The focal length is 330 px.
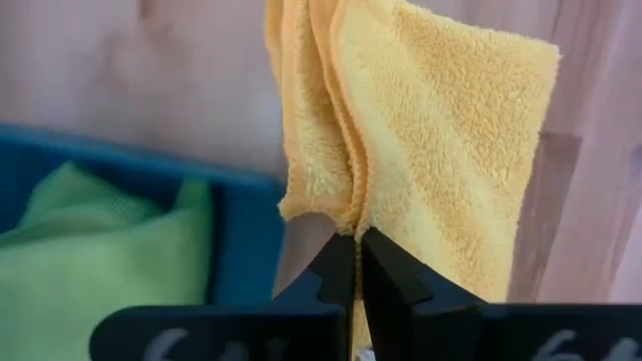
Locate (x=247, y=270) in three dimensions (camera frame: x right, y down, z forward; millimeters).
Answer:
(-49, 55, 207)

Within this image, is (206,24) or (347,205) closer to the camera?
(347,205)

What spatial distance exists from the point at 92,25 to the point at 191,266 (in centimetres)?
14.9

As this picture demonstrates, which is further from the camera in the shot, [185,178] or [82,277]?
[185,178]

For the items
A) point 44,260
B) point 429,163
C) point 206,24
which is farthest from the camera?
point 206,24

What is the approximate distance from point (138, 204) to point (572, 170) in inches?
9.72

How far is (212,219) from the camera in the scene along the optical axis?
193mm

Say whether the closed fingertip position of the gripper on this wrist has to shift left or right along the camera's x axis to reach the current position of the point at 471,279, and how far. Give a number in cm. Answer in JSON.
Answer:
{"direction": "right", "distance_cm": 5.2}

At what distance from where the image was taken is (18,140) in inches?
7.68

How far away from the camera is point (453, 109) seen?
0.14m

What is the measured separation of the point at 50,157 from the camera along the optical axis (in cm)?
19.5

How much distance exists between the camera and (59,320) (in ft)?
0.54

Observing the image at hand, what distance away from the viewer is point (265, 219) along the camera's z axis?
0.658 ft

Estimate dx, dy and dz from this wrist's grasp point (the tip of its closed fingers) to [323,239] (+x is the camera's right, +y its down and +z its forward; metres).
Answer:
(-0.010, 0.015, 0.093)

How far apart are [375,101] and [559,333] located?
3.95 inches

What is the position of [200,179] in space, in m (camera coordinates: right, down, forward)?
(-0.073, -0.003, 0.190)

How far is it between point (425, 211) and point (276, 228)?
0.10 meters

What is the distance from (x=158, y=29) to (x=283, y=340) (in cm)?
20.3

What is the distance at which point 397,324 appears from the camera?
0.07 metres

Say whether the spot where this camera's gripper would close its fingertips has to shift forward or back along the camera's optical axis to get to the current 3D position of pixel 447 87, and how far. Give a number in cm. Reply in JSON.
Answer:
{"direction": "forward", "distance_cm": 2.6}

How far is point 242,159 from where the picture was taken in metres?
0.20

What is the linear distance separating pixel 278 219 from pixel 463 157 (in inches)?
4.44

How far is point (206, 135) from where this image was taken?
0.19 metres

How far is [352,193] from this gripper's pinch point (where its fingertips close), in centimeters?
1.6

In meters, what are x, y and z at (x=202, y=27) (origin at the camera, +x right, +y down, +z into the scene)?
(-0.069, -0.089, 0.184)

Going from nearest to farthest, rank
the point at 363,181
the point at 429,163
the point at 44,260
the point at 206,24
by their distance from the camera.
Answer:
1. the point at 363,181
2. the point at 429,163
3. the point at 44,260
4. the point at 206,24

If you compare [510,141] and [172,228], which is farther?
[172,228]
